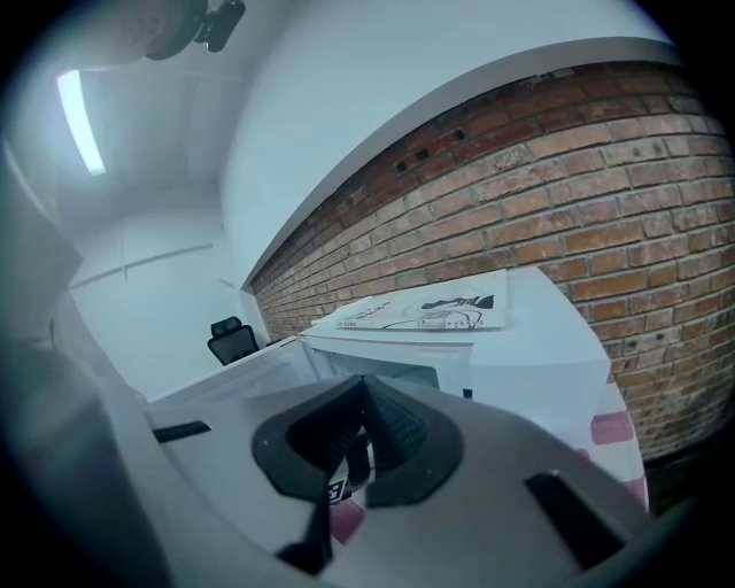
Pixel (291, 149) appears at a camera distance of 22.2in.
Pixel (216, 332) appears at a camera distance of 57.0in.
Pixel (394, 133) appears at a camera distance of 14.5in.
Pixel (493, 401) appears at a camera distance of 4.0in.
Pixel (221, 185) appears at a camera distance of 63.8in.
